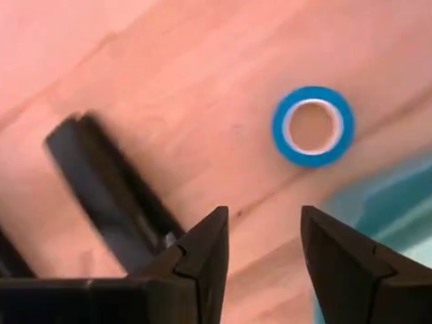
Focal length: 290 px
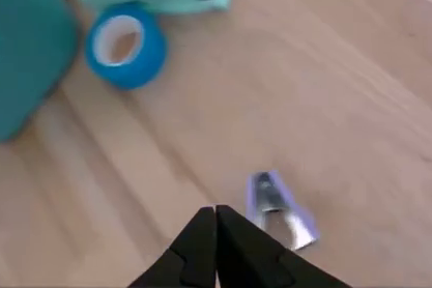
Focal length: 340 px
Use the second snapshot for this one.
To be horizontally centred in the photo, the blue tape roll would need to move right.
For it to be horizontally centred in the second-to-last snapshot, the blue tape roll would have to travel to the left.
